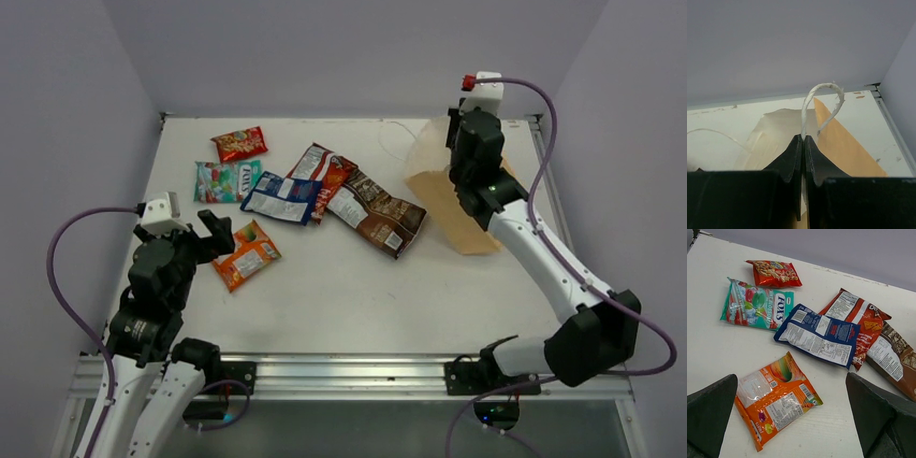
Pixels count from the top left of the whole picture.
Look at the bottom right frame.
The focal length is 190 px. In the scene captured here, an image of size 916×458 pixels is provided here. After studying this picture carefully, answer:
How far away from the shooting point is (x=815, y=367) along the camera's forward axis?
1.453ft

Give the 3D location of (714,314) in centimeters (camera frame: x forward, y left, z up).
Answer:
(44.5, 20.8, 7.0)

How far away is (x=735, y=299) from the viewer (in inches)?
16.83

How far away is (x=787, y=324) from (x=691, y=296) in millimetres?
246

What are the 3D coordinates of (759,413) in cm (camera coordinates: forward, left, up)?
(33.8, 7.6, -12.8)

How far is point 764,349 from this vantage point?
16.98 inches

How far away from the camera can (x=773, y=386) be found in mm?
366

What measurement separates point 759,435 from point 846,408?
19.7 centimetres

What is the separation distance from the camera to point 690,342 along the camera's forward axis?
1.300 ft

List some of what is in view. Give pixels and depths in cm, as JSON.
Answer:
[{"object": "orange packet", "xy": [775, 398], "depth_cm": 35.4}]

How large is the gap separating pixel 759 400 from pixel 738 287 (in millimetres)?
268

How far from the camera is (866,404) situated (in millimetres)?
103

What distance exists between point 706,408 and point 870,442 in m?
0.090

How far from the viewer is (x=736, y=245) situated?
0.590 metres

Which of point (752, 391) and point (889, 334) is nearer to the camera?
point (752, 391)

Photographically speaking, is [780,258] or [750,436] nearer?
[750,436]

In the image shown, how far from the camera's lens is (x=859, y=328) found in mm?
468

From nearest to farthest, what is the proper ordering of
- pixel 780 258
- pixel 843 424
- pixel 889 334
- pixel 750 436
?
pixel 750 436 → pixel 843 424 → pixel 889 334 → pixel 780 258
